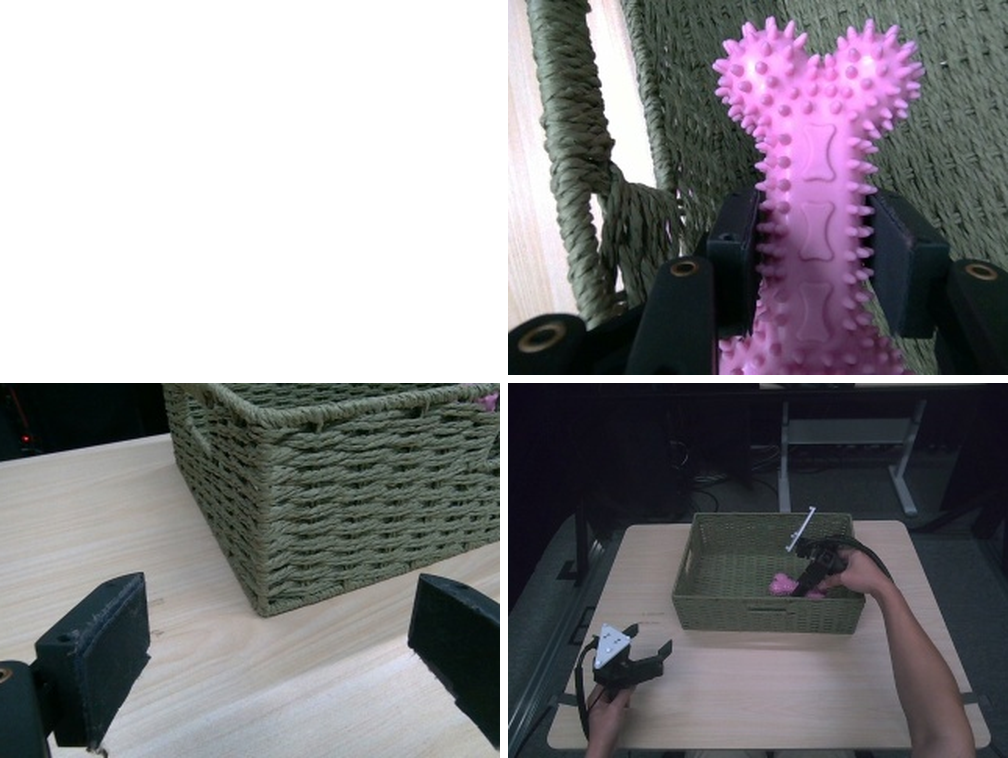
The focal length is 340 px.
From the viewpoint of this photo, the point at (727, 108) is 19 cm away.
In the depth comparison of the point at (943, 217) and the pink spiky bone-shaped toy located at (819, 180), the closer one is the pink spiky bone-shaped toy located at (819, 180).
The point at (713, 72) appears at a camera distance of 20 cm.
Relative to the camera, the point at (743, 46) sits at a depth of 8 cm.
